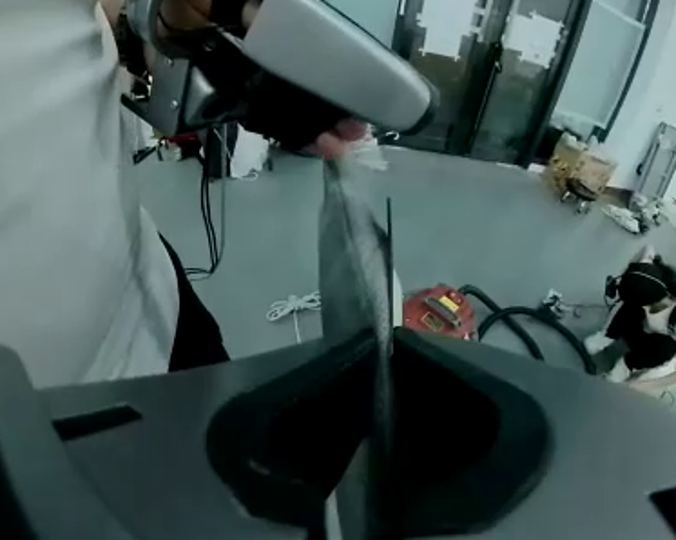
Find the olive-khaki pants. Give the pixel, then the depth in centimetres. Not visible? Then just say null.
null

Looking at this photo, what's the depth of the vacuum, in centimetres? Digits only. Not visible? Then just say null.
83

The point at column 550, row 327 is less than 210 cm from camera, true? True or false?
True

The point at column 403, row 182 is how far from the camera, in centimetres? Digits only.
206

